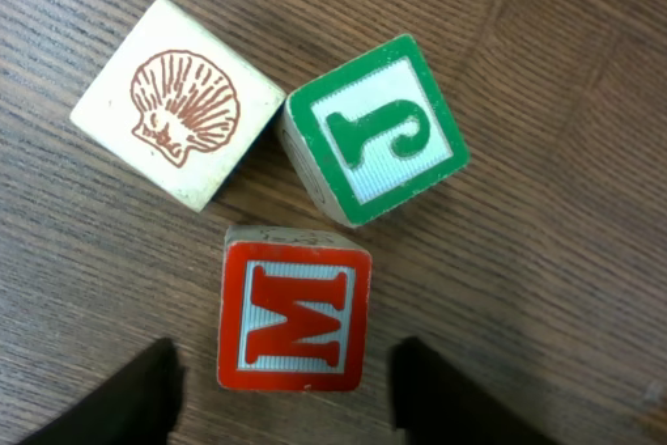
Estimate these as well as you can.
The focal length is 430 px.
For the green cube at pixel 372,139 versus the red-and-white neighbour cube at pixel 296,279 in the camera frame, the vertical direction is up.
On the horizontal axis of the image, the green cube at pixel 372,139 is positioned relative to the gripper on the right.
